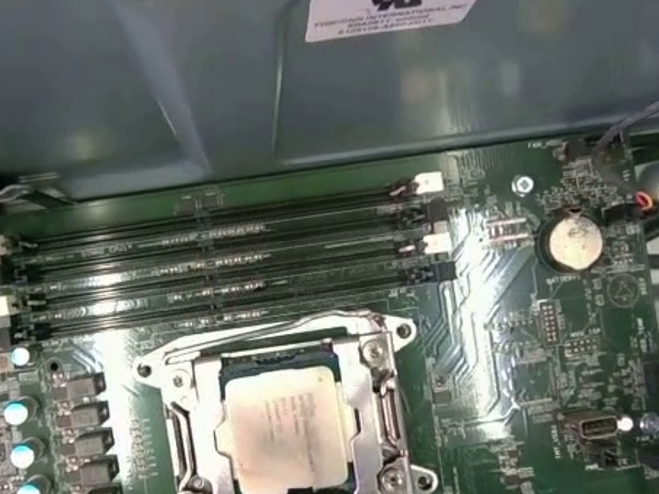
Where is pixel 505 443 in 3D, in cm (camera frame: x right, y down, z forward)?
(6.5, 7.3, 21.3)

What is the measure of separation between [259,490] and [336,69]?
0.461 feet

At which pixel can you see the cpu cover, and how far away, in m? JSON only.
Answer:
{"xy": [364, 411], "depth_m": 0.200}

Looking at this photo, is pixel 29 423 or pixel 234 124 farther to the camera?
pixel 29 423

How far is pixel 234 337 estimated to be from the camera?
0.657ft

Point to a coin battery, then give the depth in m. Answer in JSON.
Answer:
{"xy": [572, 240], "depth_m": 0.216}

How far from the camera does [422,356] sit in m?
0.211

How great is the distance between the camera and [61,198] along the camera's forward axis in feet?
0.654

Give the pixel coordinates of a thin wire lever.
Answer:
(255, 333)

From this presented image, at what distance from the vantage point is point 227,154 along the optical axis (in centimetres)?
18.2

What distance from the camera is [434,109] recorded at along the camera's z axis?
0.566ft

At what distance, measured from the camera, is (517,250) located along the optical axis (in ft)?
0.719

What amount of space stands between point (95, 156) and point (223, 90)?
5.9 centimetres

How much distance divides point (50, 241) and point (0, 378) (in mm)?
52

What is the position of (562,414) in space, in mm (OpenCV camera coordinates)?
(86, 62, 216)

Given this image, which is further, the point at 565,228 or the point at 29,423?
the point at 565,228

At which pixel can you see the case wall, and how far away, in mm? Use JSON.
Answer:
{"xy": [111, 86], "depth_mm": 116}

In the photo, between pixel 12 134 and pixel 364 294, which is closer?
pixel 12 134

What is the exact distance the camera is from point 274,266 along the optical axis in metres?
0.206

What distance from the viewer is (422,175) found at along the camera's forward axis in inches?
7.86

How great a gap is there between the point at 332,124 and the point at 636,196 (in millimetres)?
110
